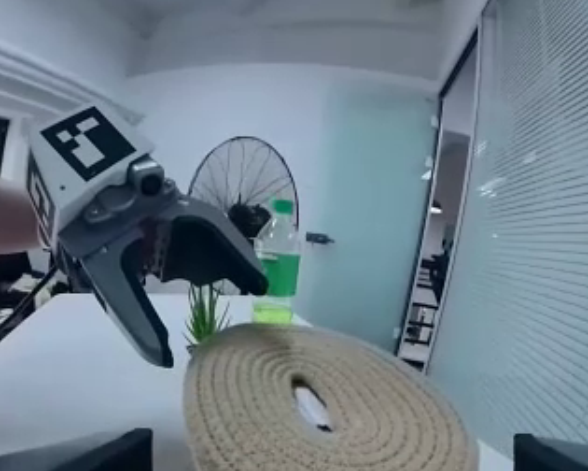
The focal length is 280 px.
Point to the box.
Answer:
(323,455)

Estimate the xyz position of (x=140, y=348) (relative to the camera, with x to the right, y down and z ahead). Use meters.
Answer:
(-0.096, 0.065, 0.155)

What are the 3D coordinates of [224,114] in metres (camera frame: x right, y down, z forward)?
(-0.614, -1.078, 2.505)

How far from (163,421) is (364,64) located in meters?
2.73

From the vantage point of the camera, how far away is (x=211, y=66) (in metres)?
2.58

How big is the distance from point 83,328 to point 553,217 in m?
1.09

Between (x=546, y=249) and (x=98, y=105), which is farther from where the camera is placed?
(x=546, y=249)

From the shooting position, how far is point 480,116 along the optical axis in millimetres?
1192

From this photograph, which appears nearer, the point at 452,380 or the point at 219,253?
the point at 219,253

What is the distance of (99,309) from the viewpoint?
1.845ft

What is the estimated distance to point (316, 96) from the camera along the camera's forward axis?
234.2 cm

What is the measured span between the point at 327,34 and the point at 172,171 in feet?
6.05

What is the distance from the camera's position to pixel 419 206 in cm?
214.0

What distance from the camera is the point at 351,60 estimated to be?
2.31m

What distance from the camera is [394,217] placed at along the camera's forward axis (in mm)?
2176

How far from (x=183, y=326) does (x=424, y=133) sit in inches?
90.11

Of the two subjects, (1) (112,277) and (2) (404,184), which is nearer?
(1) (112,277)

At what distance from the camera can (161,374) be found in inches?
13.26
